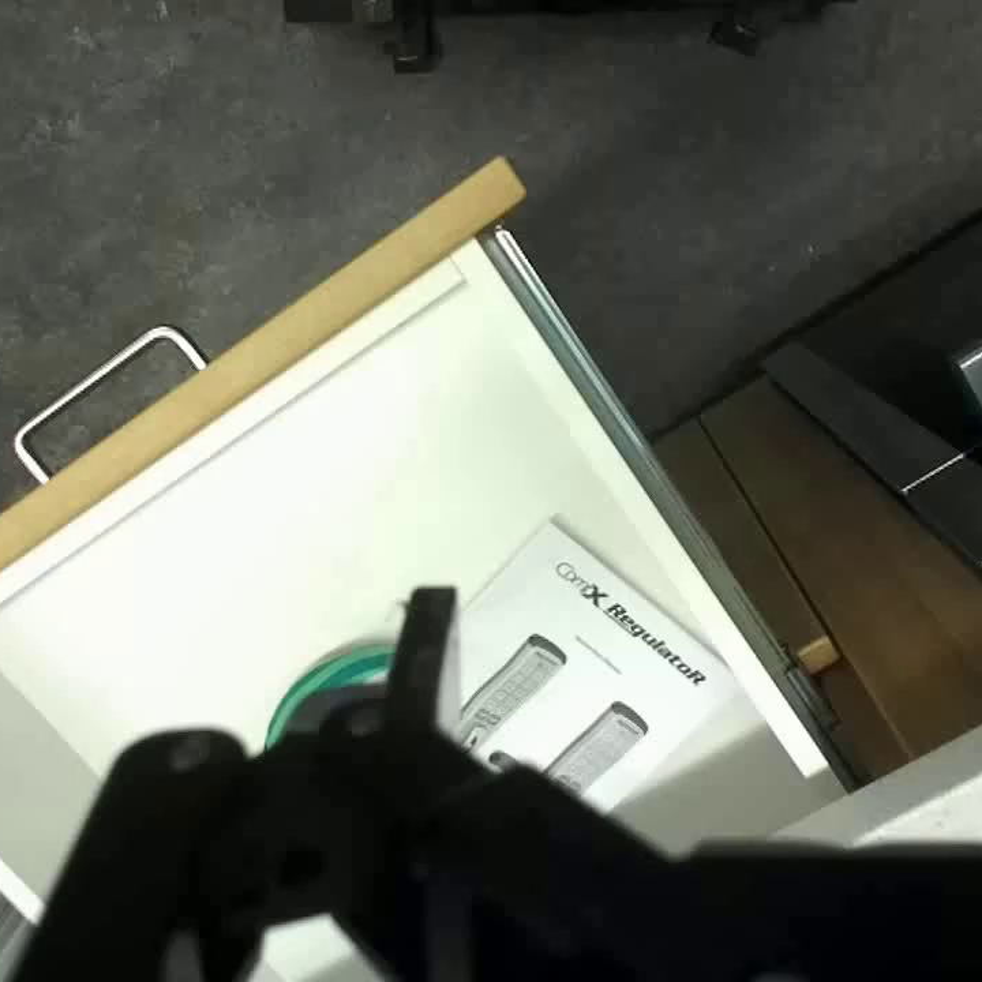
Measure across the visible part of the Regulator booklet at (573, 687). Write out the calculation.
True size ≈ 14.8 cm
Opposite edges: (471, 604), (663, 760)
Apparent size = √((663 − 471)² + (760 − 604)²) = 247 px
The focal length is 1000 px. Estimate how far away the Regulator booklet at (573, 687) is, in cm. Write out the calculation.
Depth = focal length × true size ÷ apparent size = 1000 × 14.8 ÷ 247 = 59.9 cm
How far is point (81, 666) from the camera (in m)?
0.587
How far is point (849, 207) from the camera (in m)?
1.218
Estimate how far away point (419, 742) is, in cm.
11.2
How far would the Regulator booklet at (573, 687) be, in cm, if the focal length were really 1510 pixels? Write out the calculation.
Depth = focal length × true size ÷ apparent size = 1510 × 14.8 ÷ 247 = 90.5 cm
